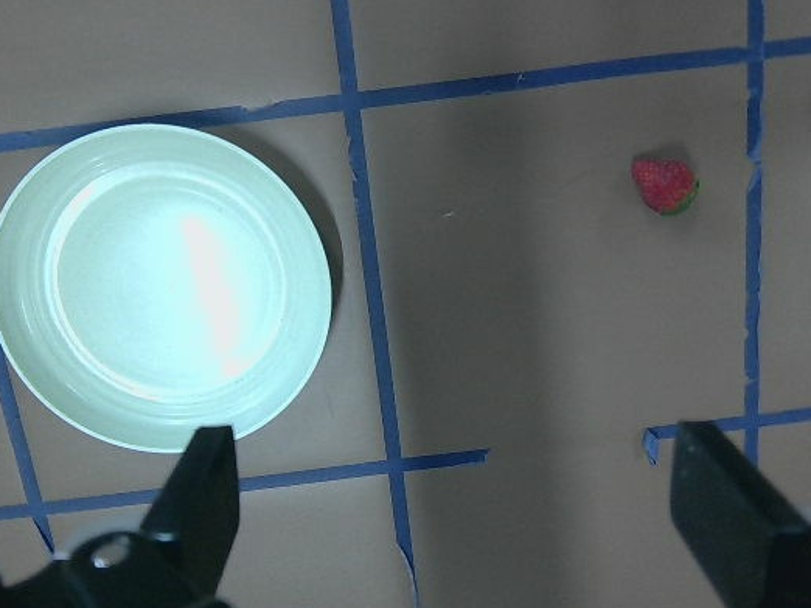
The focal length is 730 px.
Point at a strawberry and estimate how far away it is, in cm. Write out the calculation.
Pixel: (665, 182)
Edges: (639, 187), (698, 187)
Span in the image = 698 − 639 = 59 px
Actual span ≈ 3.2 cm
Depth = focal length × actual span / span in the image = 730 × 3.2 / 59 = 39.6 cm
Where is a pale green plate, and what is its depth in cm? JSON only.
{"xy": [159, 269], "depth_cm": 43.8}
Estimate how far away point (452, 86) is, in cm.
42.4
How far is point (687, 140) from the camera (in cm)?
43.7
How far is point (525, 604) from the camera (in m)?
0.513
